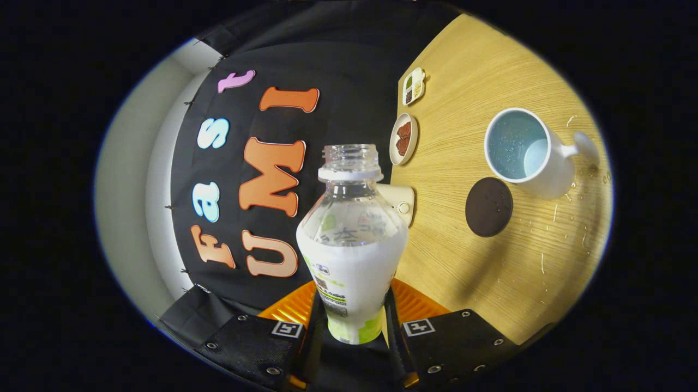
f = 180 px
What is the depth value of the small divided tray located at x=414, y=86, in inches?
~17.6 inches

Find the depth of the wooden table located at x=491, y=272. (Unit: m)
~0.175 metres

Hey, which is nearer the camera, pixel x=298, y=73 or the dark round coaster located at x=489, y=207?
The dark round coaster located at x=489, y=207

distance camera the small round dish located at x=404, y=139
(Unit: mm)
~521 millimetres

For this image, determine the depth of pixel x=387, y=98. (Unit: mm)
~648 millimetres

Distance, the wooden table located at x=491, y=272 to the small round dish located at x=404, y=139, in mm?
~489 millimetres

